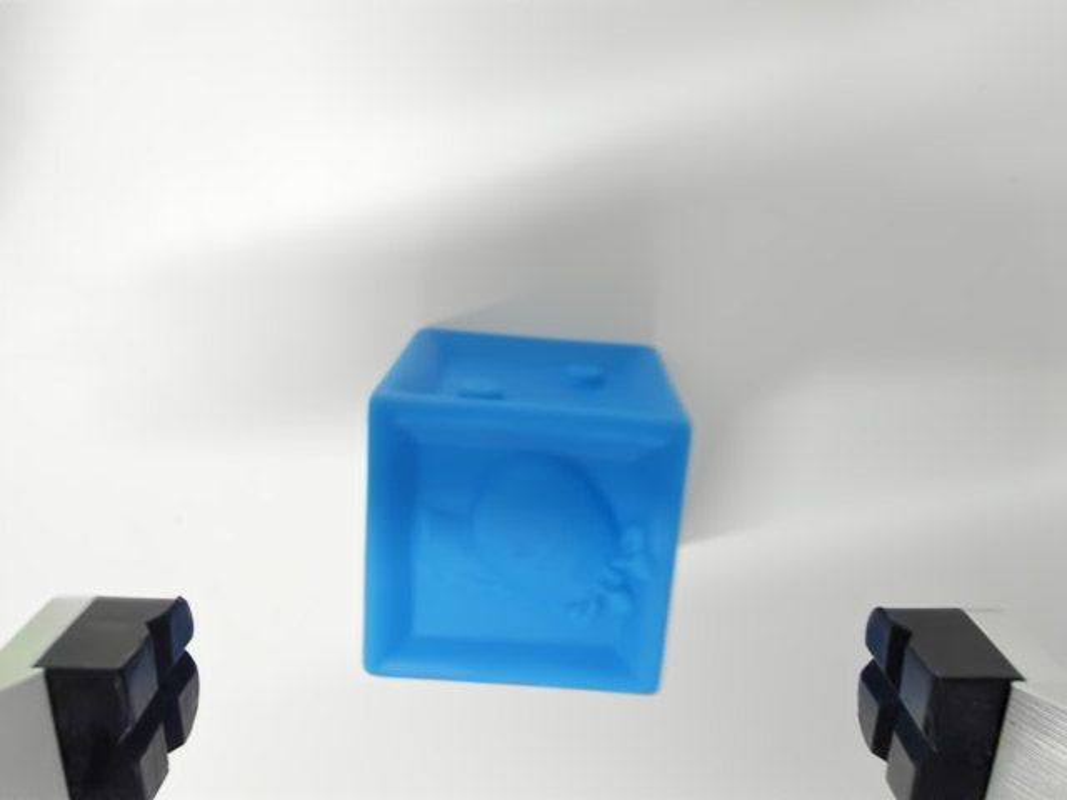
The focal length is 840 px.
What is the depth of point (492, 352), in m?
0.178
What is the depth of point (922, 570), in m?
0.206
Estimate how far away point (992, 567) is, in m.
0.205
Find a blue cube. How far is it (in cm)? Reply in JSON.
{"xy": [527, 482], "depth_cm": 14.5}
